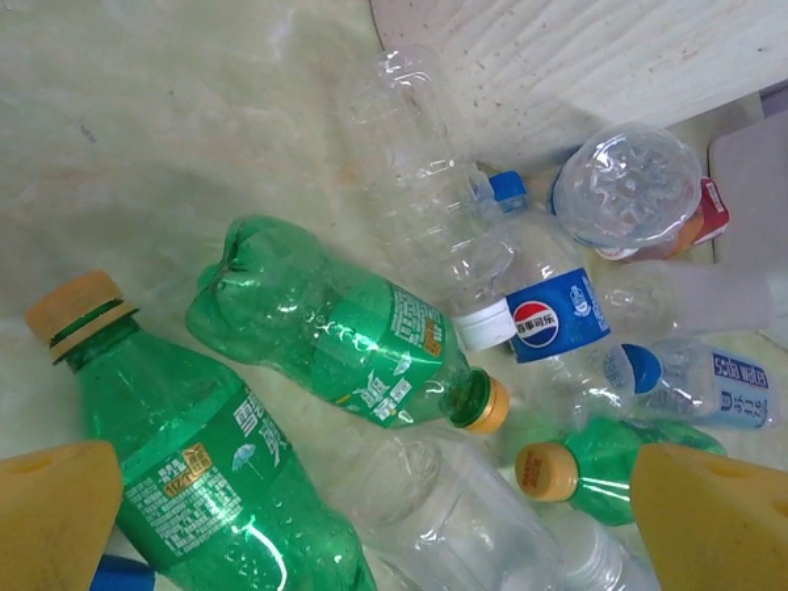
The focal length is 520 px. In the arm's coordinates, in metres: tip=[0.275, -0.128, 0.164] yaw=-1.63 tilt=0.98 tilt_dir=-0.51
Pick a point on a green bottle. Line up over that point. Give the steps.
Green bottle: at (281, 305)
Where the gripper would land: (223, 442)
Offset right in the image ≈ 0.020 m
Offset up in the image ≈ 0.050 m
Image right, in the arm's axes = (cos(yaw), sin(yaw)) = (cos(-1.63), sin(-1.63)) = (-0.059, -0.998)
Image up, in the arm's axes = (-sin(yaw), cos(yaw)) = (0.998, -0.059)
Move = offset right · image right + offset up · image up = 0.020 · (-0.059, -0.998) + 0.050 · (0.998, -0.059) = (0.049, -0.023) m
Goal = tip + move = (0.275, -0.128) + (0.049, -0.023) = (0.324, -0.151) m
Length of the move = √(0.049² + (-0.023)²) = 0.054 m
Lined up already (within 0.02 m)? 0.054 ≥ 0.02, so no
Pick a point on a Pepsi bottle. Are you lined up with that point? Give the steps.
Pepsi bottle: at (579, 374)
Where the gripper would land: (223, 442)
Offset right in the image ≈ 0.199 m
Offset up in the image ≈ 0.040 m
Image right, in the arm's axes = (cos(yaw), sin(yaw)) = (cos(-1.63), sin(-1.63)) = (-0.059, -0.998)
Image up, in the arm's axes = (-sin(yaw), cos(yaw)) = (0.998, -0.059)
Move = offset right · image right + offset up · image up = 0.199 · (-0.059, -0.998) + 0.040 · (0.998, -0.059) = (0.028, -0.201) m
Goal = tip + move = (0.275, -0.128) + (0.028, -0.201) = (0.303, -0.329) m
Length of the move = √(0.028² + (-0.201)²) = 0.203 m
Lined up (within 0.02 m)? 0.203 ≥ 0.02, so no
